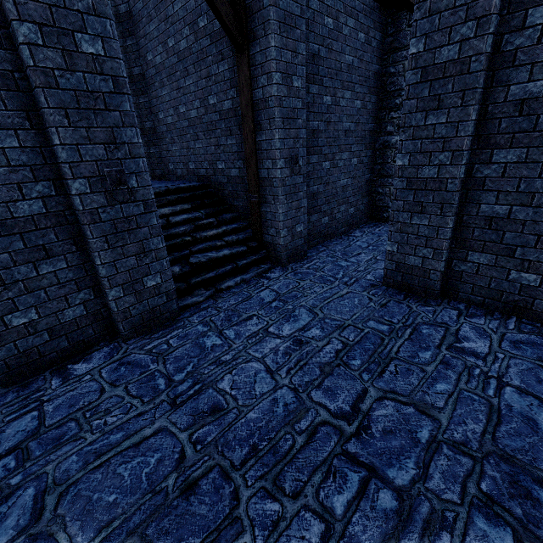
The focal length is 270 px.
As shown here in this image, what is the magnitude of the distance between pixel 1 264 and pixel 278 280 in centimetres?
435

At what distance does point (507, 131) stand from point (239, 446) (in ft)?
16.7

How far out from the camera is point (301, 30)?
5.23 meters

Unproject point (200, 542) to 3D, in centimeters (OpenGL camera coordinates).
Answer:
(-52, -200, -200)

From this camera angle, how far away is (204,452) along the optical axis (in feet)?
8.55

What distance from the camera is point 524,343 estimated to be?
3.70 meters

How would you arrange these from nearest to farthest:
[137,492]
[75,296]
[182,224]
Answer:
[137,492]
[75,296]
[182,224]

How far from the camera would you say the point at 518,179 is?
12.2ft

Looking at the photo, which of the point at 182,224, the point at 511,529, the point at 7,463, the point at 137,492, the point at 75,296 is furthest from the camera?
the point at 182,224

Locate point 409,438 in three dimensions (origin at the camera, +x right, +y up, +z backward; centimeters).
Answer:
(133, -160, -261)

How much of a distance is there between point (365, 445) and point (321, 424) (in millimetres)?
435

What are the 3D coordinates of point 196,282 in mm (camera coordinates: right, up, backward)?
(-1509, -213, -5457)

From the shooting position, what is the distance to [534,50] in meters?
3.25

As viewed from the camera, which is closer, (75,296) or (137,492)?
(137,492)

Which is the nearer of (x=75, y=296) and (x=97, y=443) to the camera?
(x=97, y=443)

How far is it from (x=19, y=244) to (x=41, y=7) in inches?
100

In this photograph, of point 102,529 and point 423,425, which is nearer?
point 102,529

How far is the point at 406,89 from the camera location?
161 inches

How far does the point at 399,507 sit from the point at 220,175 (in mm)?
7378

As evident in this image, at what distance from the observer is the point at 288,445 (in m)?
2.62

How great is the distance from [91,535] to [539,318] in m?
5.87

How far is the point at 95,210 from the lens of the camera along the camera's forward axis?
3.54m

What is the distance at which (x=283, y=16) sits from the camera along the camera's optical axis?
487 centimetres
